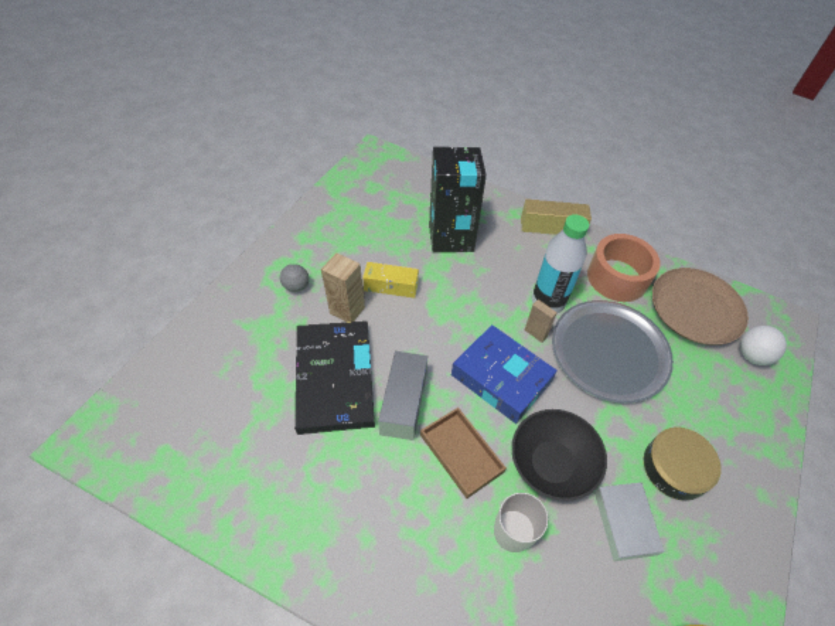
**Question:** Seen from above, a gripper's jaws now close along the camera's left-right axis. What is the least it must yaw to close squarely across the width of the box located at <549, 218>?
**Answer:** 88 degrees

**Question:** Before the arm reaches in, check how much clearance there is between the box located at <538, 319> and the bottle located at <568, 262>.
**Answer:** 3.3 cm

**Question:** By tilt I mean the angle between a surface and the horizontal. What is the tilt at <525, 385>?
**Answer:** 0 degrees

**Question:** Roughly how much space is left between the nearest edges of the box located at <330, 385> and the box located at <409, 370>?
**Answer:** 0.8 cm

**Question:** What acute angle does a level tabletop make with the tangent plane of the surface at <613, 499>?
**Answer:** 0 degrees

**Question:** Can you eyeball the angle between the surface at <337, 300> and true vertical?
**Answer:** 0 degrees

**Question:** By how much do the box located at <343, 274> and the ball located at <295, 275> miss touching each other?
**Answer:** 4.8 cm

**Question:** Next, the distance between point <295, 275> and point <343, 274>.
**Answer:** 10.4 cm

